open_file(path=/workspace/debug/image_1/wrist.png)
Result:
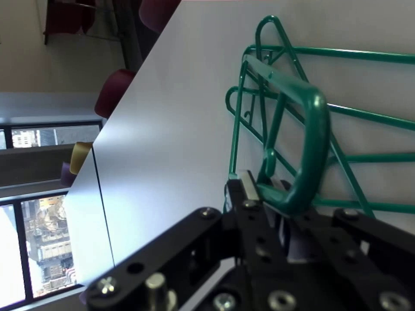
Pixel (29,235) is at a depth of 2.868 m.
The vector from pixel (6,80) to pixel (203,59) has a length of 2.497 m.
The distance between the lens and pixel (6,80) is 2.398 m.
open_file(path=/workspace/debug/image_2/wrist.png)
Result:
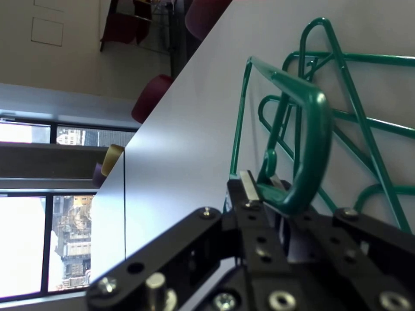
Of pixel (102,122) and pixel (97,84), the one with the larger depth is pixel (102,122).
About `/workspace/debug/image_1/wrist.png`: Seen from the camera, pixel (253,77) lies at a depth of 0.458 m.
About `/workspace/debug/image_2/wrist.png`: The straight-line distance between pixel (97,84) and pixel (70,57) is 0.325 m.
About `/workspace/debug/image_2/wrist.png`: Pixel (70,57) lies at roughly 2.636 m from the camera.
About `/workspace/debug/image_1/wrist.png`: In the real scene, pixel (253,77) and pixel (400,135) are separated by 0.220 m, point to point.
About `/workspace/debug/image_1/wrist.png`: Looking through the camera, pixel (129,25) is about 2.846 m away.
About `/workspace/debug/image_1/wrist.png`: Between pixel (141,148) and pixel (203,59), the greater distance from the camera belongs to pixel (141,148).
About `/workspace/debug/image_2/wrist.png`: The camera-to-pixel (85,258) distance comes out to 3.039 m.
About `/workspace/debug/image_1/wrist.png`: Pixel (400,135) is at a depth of 0.304 m.
